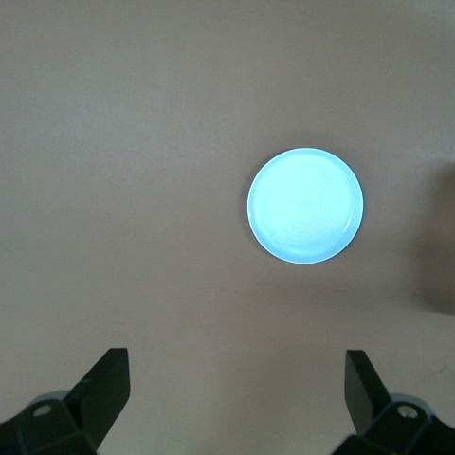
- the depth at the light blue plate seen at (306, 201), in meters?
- Roughly 0.597 m.
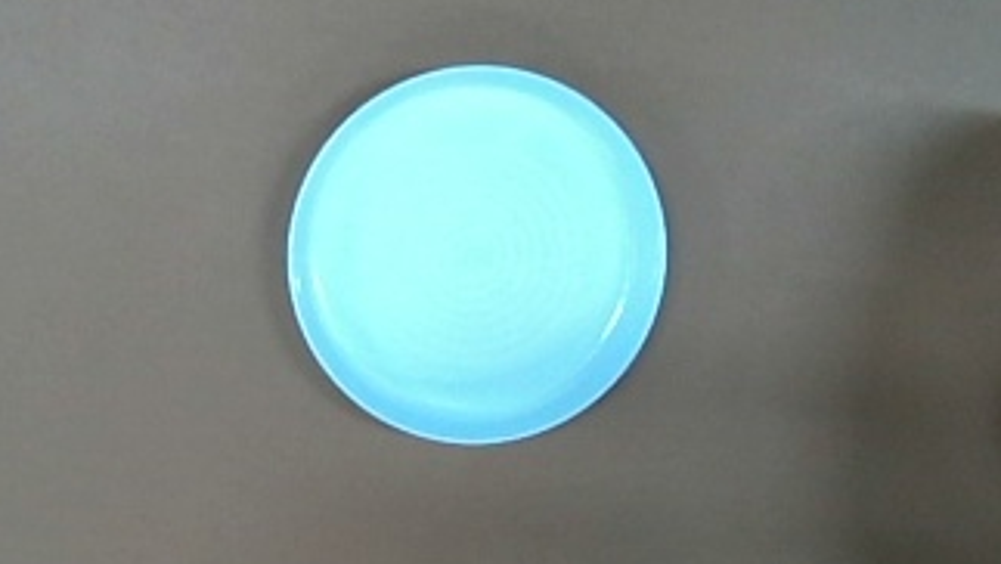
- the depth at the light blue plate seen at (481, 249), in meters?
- Roughly 0.598 m.
